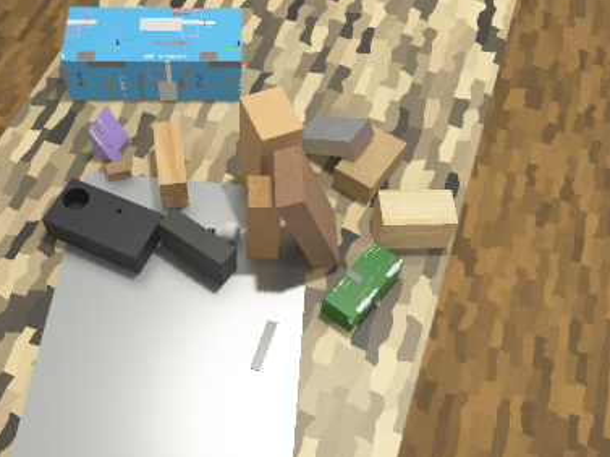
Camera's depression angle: 57°
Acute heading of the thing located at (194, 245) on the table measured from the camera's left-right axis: 34°
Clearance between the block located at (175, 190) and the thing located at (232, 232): 5.2 cm
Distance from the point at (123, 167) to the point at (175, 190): 9.7 cm
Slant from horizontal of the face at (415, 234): 90°
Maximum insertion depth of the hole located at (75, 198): 2.9 cm
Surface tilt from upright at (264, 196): 90°
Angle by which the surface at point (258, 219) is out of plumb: 0°
